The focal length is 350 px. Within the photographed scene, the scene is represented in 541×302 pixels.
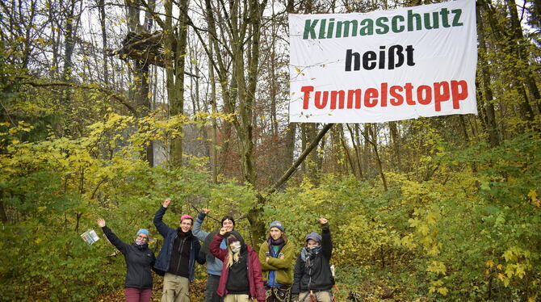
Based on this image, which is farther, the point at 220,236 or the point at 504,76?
the point at 504,76

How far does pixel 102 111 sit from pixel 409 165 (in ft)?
39.0

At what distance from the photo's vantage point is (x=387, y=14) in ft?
21.9

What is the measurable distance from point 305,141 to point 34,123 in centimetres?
1080

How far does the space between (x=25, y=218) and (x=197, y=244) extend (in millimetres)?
3260

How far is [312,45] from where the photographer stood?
271 inches

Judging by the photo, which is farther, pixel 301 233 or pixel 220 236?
pixel 301 233

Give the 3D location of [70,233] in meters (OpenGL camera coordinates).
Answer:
(-3.18, -1.32, -5.59)

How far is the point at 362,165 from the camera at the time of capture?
2461 centimetres

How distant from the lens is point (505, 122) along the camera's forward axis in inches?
534

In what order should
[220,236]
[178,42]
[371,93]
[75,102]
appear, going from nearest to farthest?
[220,236] < [371,93] < [178,42] < [75,102]

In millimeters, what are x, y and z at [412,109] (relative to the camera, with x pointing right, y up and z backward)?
(2423, 711, -6008)

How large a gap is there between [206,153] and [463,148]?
16.9 metres

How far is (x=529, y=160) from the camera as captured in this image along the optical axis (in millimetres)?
5566

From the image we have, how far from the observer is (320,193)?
7.61 meters

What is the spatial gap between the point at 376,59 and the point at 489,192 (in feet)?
9.58

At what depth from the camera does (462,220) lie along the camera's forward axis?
546 cm

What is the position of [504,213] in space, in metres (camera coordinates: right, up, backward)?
(3.24, -0.87, -4.87)

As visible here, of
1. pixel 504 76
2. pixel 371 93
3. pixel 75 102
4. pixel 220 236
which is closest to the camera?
pixel 220 236

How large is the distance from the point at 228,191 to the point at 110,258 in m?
2.43

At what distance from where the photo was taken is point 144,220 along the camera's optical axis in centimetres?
623

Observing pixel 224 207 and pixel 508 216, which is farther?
pixel 224 207

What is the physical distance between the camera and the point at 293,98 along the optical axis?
6676 mm
